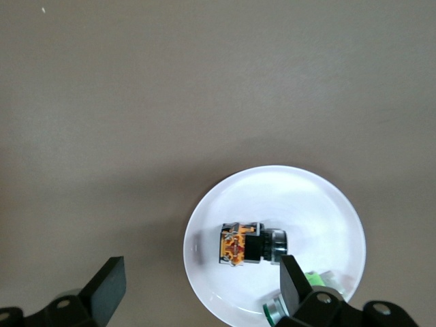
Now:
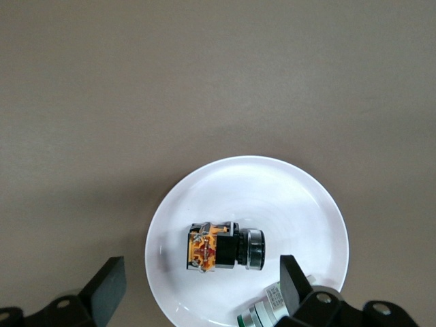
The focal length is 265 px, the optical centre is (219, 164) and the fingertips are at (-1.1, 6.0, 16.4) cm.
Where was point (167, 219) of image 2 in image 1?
[202, 220]
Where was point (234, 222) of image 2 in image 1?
[260, 223]
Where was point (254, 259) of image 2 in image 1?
[278, 256]
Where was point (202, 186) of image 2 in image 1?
[232, 191]
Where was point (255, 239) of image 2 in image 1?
[279, 238]
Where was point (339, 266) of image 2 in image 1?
[356, 263]
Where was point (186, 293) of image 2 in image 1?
[218, 284]
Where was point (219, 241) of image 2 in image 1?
[247, 239]
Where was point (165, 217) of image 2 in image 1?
[200, 218]
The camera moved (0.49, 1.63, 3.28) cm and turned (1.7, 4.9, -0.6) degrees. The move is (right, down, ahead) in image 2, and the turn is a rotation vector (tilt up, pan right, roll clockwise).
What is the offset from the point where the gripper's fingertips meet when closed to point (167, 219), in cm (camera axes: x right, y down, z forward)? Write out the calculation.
Match in image 1: (202, 220)
Lens distortion: small
Without the rotation = (202, 220) rotated by (-1.7, -4.9, 0.6) degrees = (178, 229)
Parallax in x = 178 − 167 = 11 px
Pixels from centre = 178 − 219 = -41 px
Depth = (focal length × move right − pixels from centre × move ahead) / parallax = (265 × 0.49 − (-41) × 3.28) / 11 = (129.85 − (-134.48)) / 11 = 264.33 / 11 = 24.0 cm
Right of the camera = (x − centre x) × depth / focal length = (167 − 219) × 24.0 / 265 = -4.7 cm
Down from the camera = (y − centre y) × depth / focal length = (219 − 164) × 24.0 / 265 = 5.0 cm
Offset = (right, down, depth) − fingertips = (-4.7, 5.0, 24.0) − (-1.1, 6.0, 16.4) = (-3.6, -1.0, 7.6) cm
Between the fingers? no
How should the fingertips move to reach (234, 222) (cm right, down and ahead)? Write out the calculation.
Match in image 1: (260, 223)
Lens distortion: small
Without the rotation = (260, 223) rotated by (-1.7, -4.9, 0.6) degrees = (237, 231)
Parallax in y = 231 − 222 = 9 px, too small to triangulate
Estimated depth ≈ 24.3 cm
Right of the camera = (x − centre x) × depth / focal length = (234 − 219) × 24.3 / 265 = 1.4 cm
Down from the camera = (y − centre y) × depth / focal length = (222 − 164) × 24.3 / 265 = 5.3 cm
Offset = (right, down, depth) − fingertips = (1.4, 5.3, 24.3) − (-1.1, 6.0, 16.4) = (2.5, -0.7, 7.9) cm
Between the fingers? no
